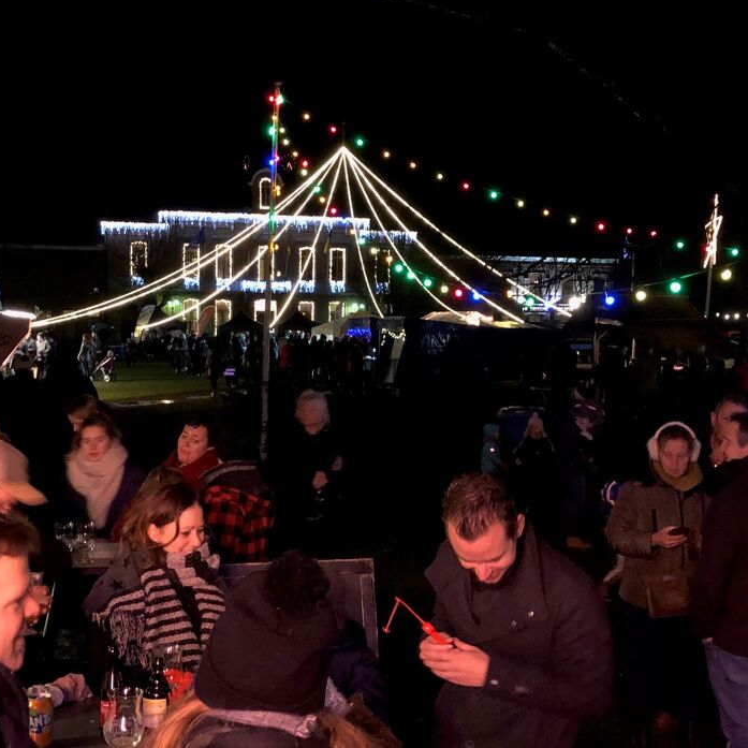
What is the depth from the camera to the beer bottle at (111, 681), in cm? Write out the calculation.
Edges: (115, 647), (103, 728)
Real size across the line of sight ≈ 29.4 cm
Size in the image = sqrt((115 - 103)^2 + (728 - 647)^2) = 82 px
Focal length ≈ 900 px
Distance = focal length * real size / size in the image = 900 * 29.4 / 82 = 322.7 cm
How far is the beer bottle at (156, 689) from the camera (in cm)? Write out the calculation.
Edges: (163, 661), (143, 727)
Real size across the line of sight ≈ 23.6 cm
Size in the image = sqrt((163 - 143)^2 + (727 - 661)^2) = 69 px
Distance = focal length * real size / size in the image = 900 * 23.6 / 69 = 307.8 cm
